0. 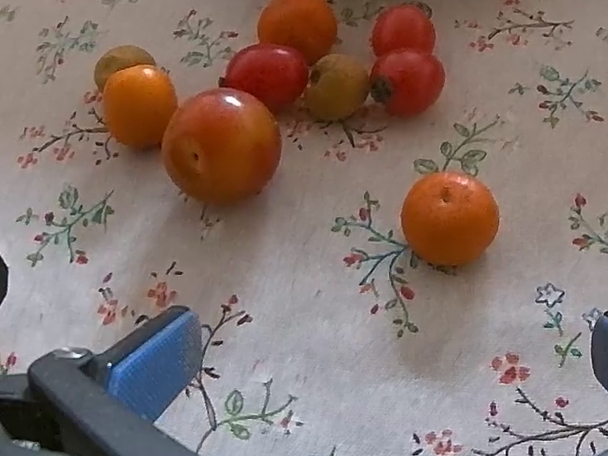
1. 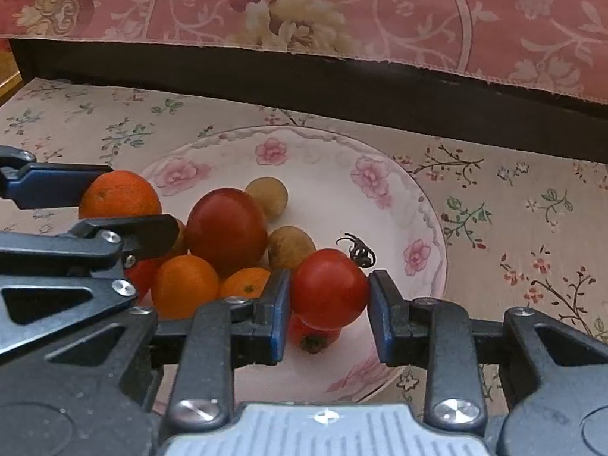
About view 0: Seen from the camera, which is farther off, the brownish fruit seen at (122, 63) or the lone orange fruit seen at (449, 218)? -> Of the pair the brownish fruit seen at (122, 63) and the lone orange fruit seen at (449, 218), the one farther out is the brownish fruit.
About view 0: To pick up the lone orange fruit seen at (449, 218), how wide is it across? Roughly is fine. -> The true width of the lone orange fruit seen at (449, 218) is 3 cm.
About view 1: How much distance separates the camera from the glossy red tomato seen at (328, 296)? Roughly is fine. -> The glossy red tomato seen at (328, 296) sits 13 cm from the camera.
